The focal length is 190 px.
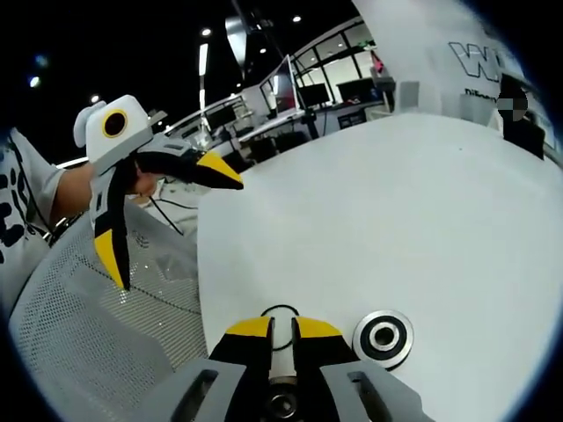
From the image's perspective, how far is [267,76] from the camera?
12.189 ft

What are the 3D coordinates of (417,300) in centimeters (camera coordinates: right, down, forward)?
(10.7, 6.1, 11.0)

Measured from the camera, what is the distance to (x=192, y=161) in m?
0.144

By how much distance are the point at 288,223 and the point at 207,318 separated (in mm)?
160

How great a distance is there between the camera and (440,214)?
163 millimetres

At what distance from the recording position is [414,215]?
0.591 ft

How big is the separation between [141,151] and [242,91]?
16.922 ft

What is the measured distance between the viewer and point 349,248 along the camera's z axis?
182 mm

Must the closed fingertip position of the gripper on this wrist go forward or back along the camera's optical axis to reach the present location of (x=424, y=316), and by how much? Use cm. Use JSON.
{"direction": "back", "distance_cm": 2.8}

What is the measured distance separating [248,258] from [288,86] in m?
0.678

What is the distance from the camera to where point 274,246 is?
0.227 metres

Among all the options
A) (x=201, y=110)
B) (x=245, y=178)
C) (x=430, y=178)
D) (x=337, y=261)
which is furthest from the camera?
(x=201, y=110)

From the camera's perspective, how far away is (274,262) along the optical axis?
205 millimetres

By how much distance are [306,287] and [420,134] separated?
1.808ft

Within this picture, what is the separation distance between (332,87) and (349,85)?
0.796 meters

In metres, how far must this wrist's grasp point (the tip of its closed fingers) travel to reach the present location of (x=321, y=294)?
0.039

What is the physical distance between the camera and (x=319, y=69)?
2896 mm

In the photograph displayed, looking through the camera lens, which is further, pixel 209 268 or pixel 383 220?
pixel 209 268

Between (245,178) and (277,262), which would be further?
(245,178)

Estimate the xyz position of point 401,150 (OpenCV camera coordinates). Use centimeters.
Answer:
(26.8, -16.5, 33.6)

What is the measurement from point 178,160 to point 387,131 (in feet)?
1.990

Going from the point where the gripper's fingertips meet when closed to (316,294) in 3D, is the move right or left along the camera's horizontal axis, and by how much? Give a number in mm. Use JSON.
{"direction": "right", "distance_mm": 25}

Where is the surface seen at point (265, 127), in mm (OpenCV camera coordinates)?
(-64, -343, 603)

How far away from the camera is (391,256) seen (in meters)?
0.154

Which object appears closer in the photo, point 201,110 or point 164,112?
point 164,112

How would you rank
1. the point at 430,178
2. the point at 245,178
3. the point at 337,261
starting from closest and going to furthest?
1. the point at 337,261
2. the point at 430,178
3. the point at 245,178

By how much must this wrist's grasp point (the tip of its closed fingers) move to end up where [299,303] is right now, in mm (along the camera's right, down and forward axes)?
(10, 8, 26)
